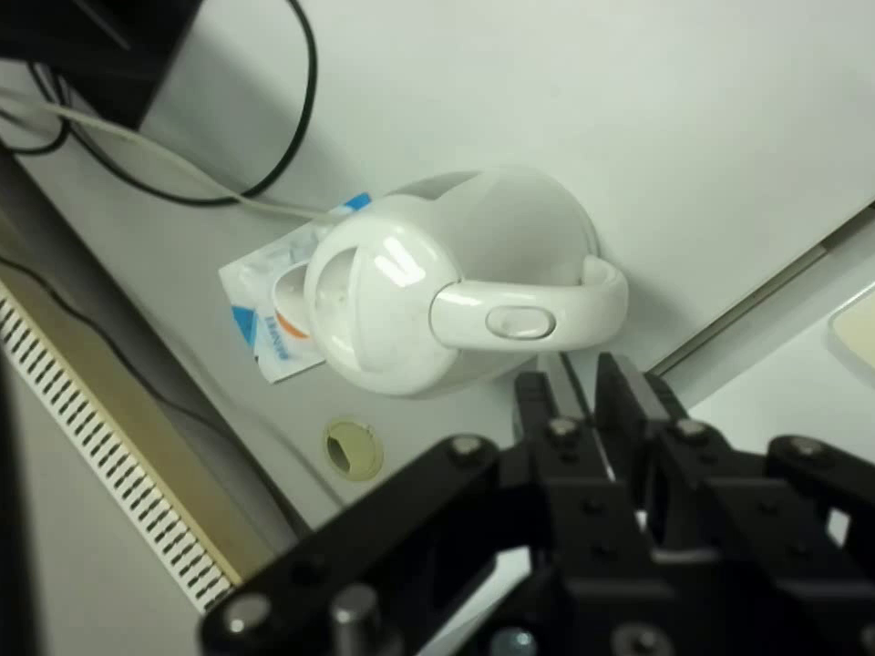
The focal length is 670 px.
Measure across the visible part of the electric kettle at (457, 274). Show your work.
Physical span ≈ 13.9 cm
Edges: (429, 182), (488, 376)
Span in pixels = √((488 - 429)² + (376 - 182)²) = 203 px
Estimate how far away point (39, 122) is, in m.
0.76
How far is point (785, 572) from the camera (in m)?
0.09
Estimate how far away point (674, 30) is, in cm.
50.9
